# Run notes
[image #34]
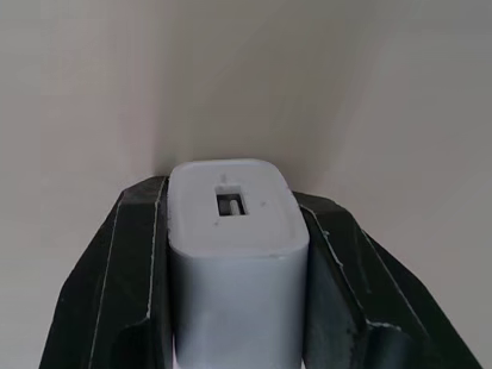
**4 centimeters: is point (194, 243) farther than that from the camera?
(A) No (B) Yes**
(B) Yes

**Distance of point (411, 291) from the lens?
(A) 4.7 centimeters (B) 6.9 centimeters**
(B) 6.9 centimeters

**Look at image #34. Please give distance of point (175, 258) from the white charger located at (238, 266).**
1.0 centimeters

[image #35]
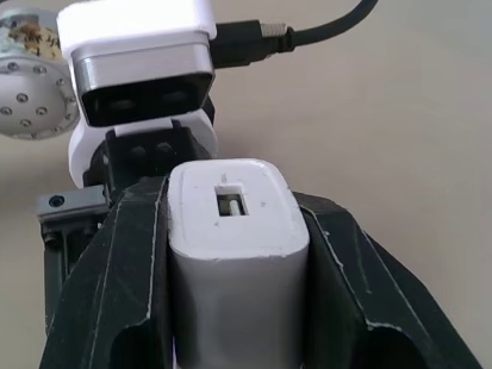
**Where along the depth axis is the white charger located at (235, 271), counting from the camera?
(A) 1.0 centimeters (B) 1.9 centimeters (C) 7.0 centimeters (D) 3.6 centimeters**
(C) 7.0 centimeters

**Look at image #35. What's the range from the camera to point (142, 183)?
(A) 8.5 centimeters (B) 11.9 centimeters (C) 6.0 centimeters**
(A) 8.5 centimeters

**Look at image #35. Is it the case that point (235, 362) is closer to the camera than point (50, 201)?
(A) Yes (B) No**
(A) Yes

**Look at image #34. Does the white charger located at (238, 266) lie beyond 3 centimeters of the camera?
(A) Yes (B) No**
(A) Yes

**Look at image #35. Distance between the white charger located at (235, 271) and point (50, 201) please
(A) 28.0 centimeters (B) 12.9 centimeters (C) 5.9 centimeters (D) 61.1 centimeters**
(B) 12.9 centimeters

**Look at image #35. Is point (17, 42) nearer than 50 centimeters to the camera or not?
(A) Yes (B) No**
(A) Yes

